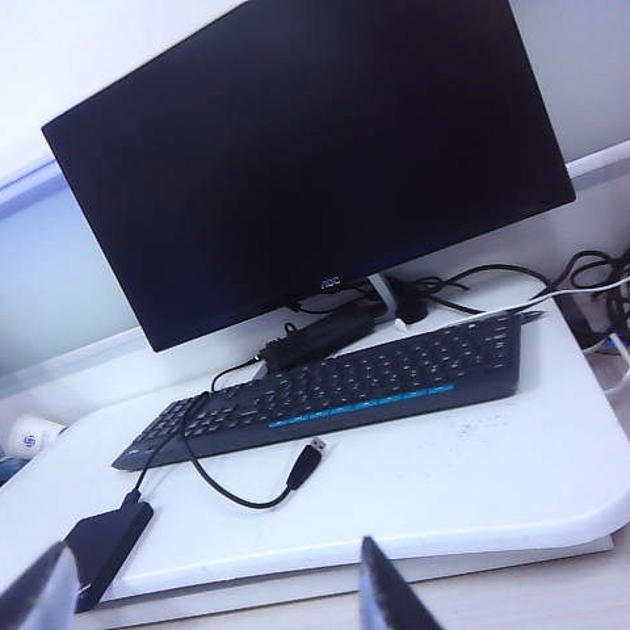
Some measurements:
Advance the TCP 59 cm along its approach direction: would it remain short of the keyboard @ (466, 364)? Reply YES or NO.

NO.

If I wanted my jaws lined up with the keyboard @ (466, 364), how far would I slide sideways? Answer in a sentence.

Lining my fingers up with the keyboard @ (466, 364) takes a sideways move of 16.3 cm right.

